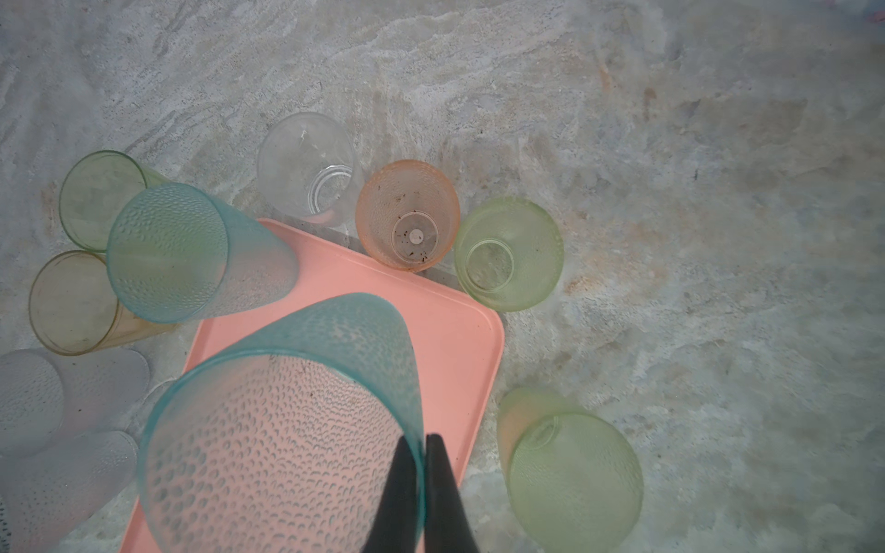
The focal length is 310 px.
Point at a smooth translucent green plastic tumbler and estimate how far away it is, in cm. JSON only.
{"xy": [569, 463], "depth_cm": 18.0}
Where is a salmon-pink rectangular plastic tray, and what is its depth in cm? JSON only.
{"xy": [456, 331], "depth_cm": 28.4}
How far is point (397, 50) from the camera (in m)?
0.310
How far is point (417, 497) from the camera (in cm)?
7.1
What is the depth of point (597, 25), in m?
0.297
